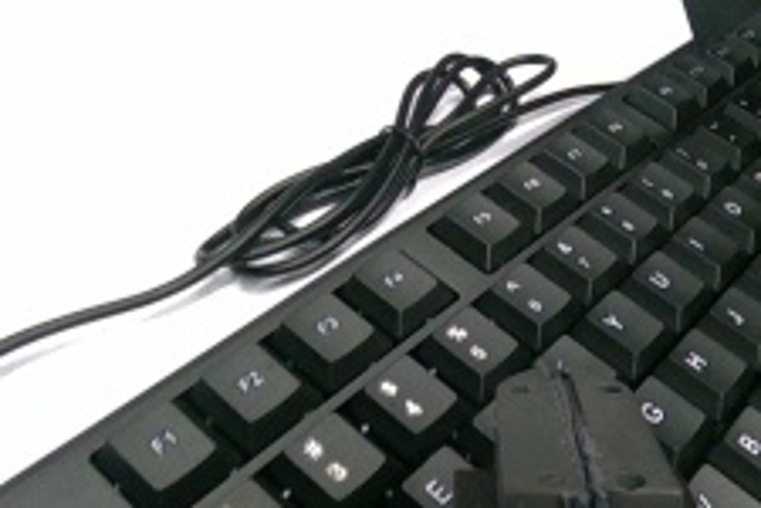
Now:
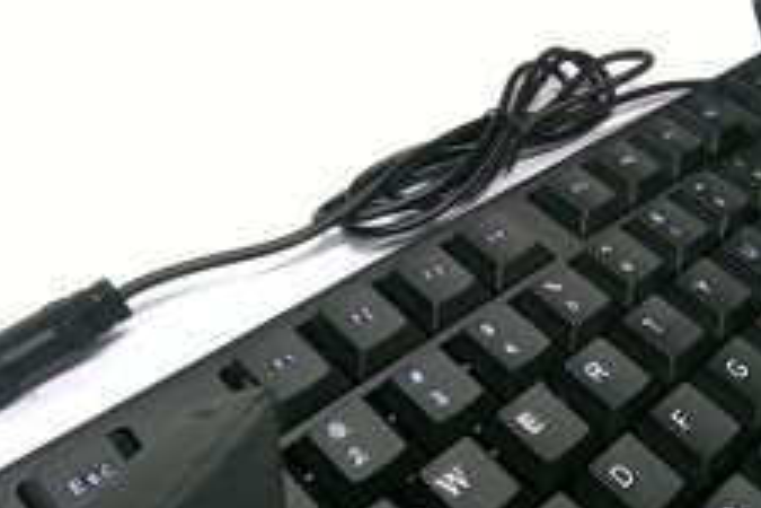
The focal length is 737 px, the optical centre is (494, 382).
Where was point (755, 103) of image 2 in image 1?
[661, 113]
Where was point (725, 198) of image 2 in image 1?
[633, 221]
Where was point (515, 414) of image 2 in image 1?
[422, 483]
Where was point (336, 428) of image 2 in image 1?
out of view
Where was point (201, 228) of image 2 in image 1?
[69, 274]
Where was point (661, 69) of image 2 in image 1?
[564, 75]
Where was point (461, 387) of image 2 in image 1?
[362, 457]
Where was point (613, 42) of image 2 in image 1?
[515, 46]
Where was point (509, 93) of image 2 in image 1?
[406, 105]
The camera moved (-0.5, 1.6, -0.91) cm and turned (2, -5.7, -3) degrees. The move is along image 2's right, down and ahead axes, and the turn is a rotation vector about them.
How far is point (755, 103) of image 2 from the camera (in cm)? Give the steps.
Same point in image 1: (661, 113)
Lens distortion: small
With the camera's turn undone = (661, 113) rotated by (-2, 5.7, 3) degrees = (751, 146)
Parallax in y = 146 - 103 = 43 px
Pixels from centre = 146 - 382 = -236 px
Depth = (focal length * move down - pixels from centre * move ahead) / parallax = (737 * 1.6 - (-236) * (-0.91)) / 43 = (1179.2 - 214.76) / 43 = 964.44 / 43 = 22.4 cm
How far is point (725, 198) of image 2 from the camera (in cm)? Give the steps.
Same point in image 1: (633, 221)
Lens distortion: small
With the camera's turn undone = (633, 221) rotated by (-2, 5.7, 3) degrees = (717, 254)
Parallax in y = 254 - 198 = 56 px
Pixels from centre = 254 - 382 = -128 px
Depth = (focal length * move down - pixels from centre * move ahead) / parallax = (737 * 1.6 - (-128) * (-0.91)) / 56 = (1179.2 - 116.48) / 56 = 1062.72 / 56 = 19.0 cm
